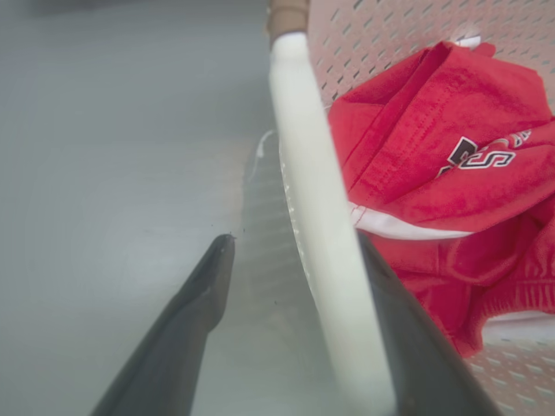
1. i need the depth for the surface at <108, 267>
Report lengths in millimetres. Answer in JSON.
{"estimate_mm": 197}
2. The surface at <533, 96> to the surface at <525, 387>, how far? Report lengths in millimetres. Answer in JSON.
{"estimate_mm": 167}
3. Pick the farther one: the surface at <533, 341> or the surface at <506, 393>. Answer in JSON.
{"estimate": "surface at <533, 341>"}
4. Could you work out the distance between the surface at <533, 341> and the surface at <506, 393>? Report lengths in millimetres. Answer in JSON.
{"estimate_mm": 49}
